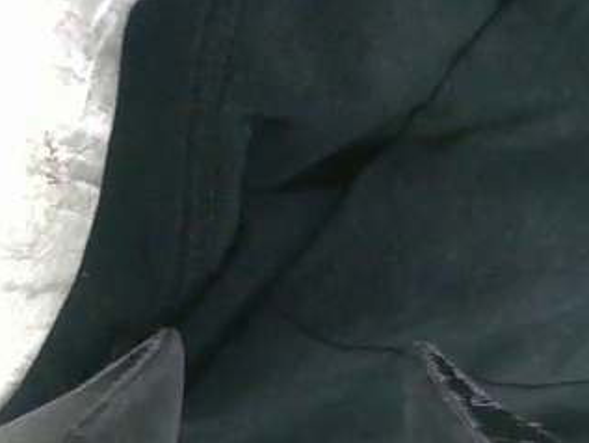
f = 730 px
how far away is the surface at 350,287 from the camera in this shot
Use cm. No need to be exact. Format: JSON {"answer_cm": 19}
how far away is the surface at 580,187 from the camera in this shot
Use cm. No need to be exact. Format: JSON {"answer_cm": 19}
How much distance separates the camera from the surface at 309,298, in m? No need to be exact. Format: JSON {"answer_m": 0.19}
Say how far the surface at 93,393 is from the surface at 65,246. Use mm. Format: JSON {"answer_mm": 74}
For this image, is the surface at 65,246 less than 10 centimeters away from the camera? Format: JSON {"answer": false}
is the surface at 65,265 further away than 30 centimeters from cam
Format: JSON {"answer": false}
